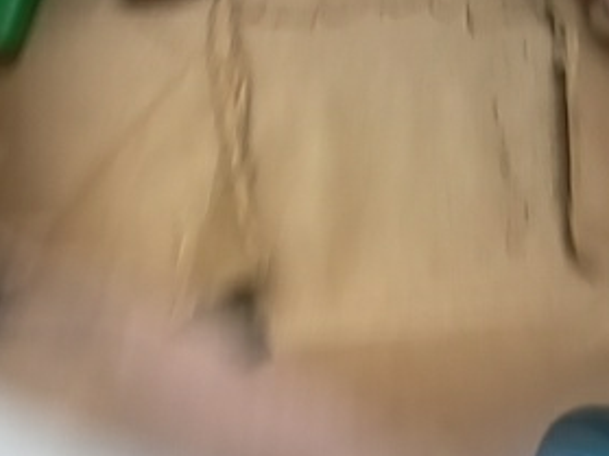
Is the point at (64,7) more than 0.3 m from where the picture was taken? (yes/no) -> No
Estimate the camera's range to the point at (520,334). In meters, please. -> 0.230
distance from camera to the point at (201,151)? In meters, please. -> 0.229
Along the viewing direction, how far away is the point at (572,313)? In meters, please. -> 0.236
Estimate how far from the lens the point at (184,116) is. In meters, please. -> 0.230
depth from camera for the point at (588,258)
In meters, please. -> 0.240
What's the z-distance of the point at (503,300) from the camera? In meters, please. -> 0.236
